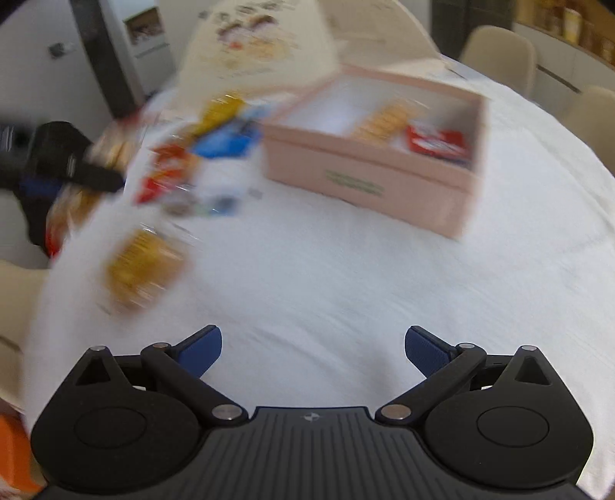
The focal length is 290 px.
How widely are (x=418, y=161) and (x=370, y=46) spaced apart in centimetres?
77.7

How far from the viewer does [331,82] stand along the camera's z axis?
0.323 m

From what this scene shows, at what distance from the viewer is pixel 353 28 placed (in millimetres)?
724

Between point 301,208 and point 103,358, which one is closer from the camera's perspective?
point 103,358

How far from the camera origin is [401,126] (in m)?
0.302

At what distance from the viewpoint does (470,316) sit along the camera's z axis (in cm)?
18.5

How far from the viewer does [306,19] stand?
37.7 centimetres

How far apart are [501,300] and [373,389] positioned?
12.3 centimetres

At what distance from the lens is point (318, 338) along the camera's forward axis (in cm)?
19.2

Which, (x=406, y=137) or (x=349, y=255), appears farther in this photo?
(x=406, y=137)

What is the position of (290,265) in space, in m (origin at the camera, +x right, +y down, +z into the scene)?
(-0.017, 0.003, 0.231)

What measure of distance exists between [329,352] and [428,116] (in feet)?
1.071

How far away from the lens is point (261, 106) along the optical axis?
396 mm

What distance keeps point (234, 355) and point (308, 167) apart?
0.178m

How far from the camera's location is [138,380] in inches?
2.80

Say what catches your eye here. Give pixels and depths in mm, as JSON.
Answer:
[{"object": "white tablecloth", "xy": [346, 277], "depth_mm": 218}, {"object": "cracker packet", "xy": [384, 117], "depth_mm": 296}, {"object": "red packet", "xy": [436, 143], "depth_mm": 303}, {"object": "golden packet", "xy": [144, 265], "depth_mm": 207}]

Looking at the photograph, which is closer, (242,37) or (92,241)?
(92,241)

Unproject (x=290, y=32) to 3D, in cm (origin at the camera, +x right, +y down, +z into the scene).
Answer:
(-3.7, -40.9, 39.4)
